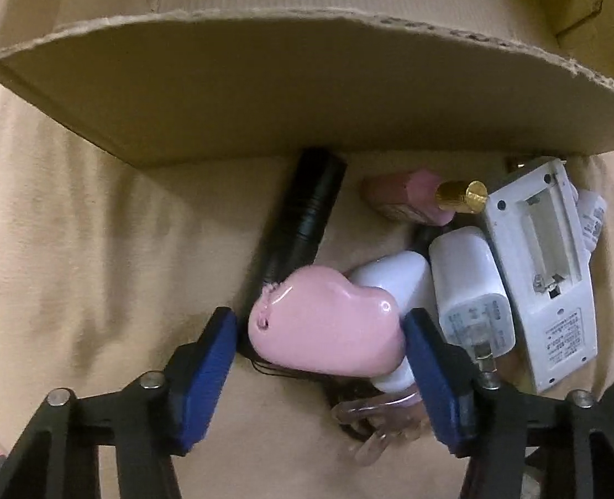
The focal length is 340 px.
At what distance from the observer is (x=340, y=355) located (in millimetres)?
109

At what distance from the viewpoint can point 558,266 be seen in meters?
0.125

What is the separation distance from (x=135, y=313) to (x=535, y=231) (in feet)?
0.560

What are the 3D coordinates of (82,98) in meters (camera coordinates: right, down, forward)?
(-0.049, -0.031, 0.056)

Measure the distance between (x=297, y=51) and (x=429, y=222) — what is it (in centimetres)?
8.8

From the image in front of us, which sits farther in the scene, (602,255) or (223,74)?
(602,255)

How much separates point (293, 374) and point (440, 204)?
0.286 ft

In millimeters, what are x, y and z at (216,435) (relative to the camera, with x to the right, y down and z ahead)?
(-39, 81, 129)

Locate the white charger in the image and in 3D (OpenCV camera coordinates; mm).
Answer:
(474, 289), at (57, 15, 105)

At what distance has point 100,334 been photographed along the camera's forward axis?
122 mm

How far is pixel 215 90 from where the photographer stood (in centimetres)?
6.5

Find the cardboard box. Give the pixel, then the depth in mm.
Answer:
(324, 102), 78 mm

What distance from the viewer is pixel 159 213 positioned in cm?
12.6

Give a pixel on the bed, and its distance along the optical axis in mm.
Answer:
(47, 267), 117 mm

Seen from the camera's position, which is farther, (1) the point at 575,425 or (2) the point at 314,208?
(2) the point at 314,208

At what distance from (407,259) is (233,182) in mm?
75

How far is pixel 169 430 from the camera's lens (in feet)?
0.213

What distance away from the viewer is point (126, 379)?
123mm

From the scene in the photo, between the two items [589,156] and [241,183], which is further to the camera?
[589,156]

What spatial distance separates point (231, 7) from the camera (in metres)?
0.130
